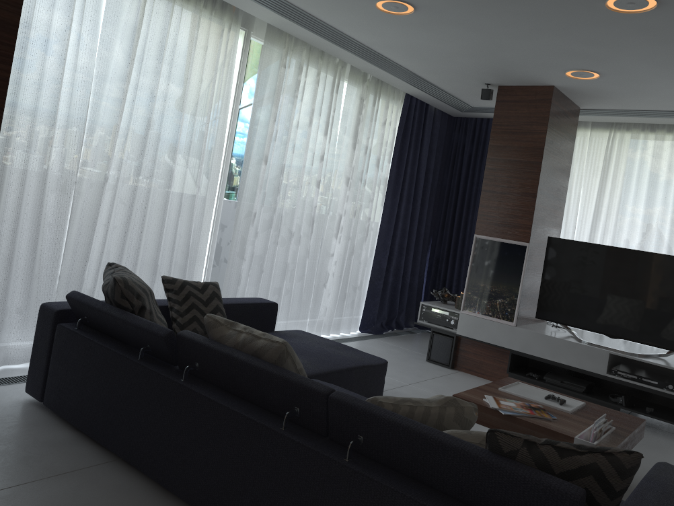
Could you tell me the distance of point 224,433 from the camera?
87.5 inches

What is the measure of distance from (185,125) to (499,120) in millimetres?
2729

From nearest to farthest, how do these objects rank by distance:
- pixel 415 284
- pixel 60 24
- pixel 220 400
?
pixel 220 400 → pixel 60 24 → pixel 415 284

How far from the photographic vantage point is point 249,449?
2143 mm

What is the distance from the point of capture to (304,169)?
200 inches

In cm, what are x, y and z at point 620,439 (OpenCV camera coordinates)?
(137, 90, 297)

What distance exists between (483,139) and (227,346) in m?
5.14

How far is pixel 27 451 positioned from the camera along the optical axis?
2.59 metres

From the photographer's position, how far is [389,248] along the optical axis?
21.3 ft

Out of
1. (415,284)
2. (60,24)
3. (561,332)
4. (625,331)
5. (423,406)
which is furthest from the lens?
(415,284)

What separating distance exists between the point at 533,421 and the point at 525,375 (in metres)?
2.05

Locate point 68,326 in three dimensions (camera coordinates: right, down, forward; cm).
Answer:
(-131, 35, 295)

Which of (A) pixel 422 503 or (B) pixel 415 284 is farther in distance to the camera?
(B) pixel 415 284

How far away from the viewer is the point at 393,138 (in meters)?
6.11

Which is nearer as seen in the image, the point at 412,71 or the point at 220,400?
the point at 220,400

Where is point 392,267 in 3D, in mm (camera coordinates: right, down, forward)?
(603, 153, 6497)

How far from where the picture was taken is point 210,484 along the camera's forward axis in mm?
2251

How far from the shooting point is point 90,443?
2.76 m

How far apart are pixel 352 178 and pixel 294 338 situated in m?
2.13

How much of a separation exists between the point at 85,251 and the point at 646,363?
14.0ft

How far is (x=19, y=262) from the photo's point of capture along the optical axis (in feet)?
11.4

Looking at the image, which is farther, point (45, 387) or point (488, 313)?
point (488, 313)

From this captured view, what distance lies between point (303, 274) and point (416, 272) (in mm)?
1969
